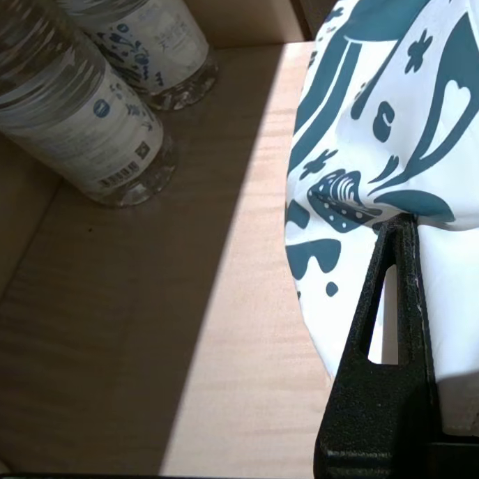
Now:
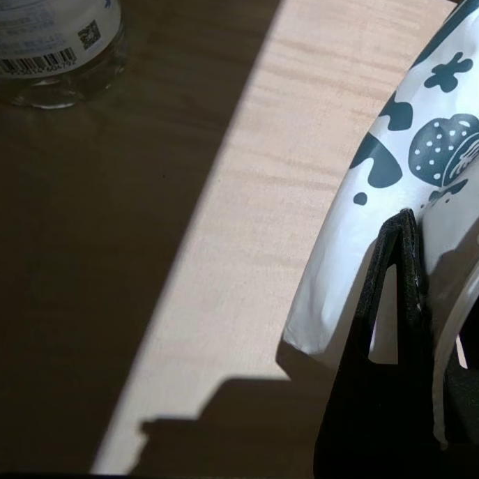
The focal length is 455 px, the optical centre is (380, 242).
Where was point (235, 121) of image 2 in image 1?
[247, 177]
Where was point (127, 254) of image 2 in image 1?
[186, 282]
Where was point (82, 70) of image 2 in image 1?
[145, 173]
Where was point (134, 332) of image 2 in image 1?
[194, 330]
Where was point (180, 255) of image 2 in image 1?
[218, 275]
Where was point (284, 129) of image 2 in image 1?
[280, 172]
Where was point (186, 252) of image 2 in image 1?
[221, 272]
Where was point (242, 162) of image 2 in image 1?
[253, 203]
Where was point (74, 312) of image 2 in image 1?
[159, 324]
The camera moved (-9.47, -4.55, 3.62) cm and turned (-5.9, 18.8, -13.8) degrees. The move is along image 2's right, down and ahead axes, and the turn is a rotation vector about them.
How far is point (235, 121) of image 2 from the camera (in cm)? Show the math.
In image 1: (247, 177)
Lens distortion: small
With the camera's turn undone = (247, 177) rotated by (5.9, -18.8, 13.8) degrees = (87, 57)
Parallax in x = 87 − 235 = -148 px
Pixels from centre = 87 − 380 = -293 px
Depth = (focal length × move right − pixels from centre × move ahead) / parallax = (455 × (-9.47) − (-293) × 3.62) / (-148) = (-4308.85 − (-1060.66)) / (-148) = -3248.19 / (-148) = 21.9 cm
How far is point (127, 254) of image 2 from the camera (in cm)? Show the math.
In image 1: (186, 282)
Lens distortion: small
With the camera's turn undone = (186, 282) rotated by (5.9, -18.8, 13.8) degrees = (-26, 159)
Parallax in x = -26 − 127 = -153 px
Pixels from centre = -26 − 380 = -406 px
Depth = (focal length × move right − pixels from centre × move ahead) / parallax = (455 × (-9.47) − (-406) × 3.62) / (-153) = (-4308.85 − (-1469.72)) / (-153) = -2839.13 / (-153) = 18.6 cm
